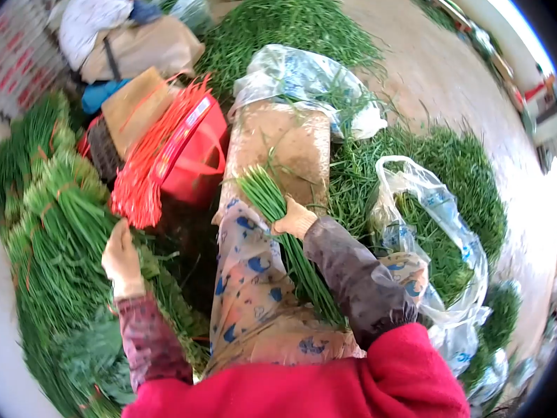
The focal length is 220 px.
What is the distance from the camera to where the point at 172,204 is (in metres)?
0.890

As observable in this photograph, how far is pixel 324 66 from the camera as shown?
776 mm

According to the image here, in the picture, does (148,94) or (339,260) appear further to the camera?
(148,94)

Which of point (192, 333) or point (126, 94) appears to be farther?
point (126, 94)

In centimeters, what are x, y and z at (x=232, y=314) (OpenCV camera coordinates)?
(-9.2, 22.1, 40.6)

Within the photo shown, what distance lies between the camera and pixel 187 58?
784 millimetres

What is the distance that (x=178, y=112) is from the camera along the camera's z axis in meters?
0.497

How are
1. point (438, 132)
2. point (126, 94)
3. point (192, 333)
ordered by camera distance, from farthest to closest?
point (438, 132)
point (126, 94)
point (192, 333)

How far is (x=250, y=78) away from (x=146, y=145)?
0.423 meters

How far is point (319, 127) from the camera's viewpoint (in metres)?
0.674

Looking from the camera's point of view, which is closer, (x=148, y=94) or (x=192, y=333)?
(x=192, y=333)

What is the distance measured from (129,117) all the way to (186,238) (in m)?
0.565

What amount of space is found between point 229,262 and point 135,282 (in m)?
0.209

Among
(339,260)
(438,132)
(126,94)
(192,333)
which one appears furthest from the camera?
(438,132)

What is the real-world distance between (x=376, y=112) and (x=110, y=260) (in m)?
0.932

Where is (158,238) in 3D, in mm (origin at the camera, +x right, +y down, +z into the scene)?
(-547, 137, 864)

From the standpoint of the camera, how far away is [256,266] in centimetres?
46.8

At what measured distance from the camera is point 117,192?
43.7 centimetres

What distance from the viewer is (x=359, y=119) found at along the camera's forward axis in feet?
2.400

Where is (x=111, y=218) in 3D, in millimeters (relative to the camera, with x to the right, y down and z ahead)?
(-468, 26, 469)

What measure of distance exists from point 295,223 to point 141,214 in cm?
37.0

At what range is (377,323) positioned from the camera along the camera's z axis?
0.249 meters

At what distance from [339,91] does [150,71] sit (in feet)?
2.713
